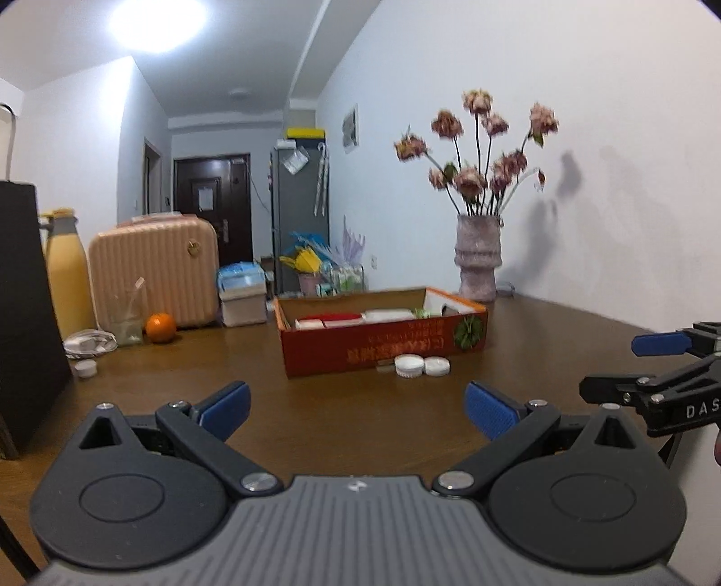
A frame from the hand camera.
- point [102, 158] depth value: 2.07 metres
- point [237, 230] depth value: 4.70 metres
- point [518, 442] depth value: 0.07 metres
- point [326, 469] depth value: 0.27 metres
